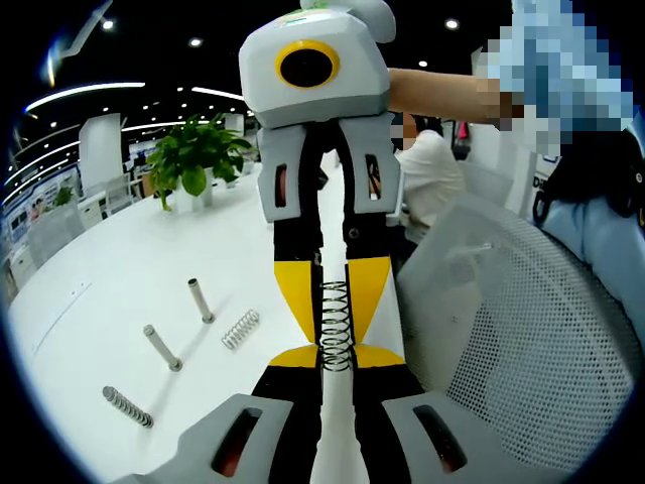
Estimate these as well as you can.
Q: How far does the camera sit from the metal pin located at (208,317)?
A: Approx. 216 millimeters
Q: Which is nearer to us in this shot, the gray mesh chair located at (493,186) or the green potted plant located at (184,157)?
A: The green potted plant
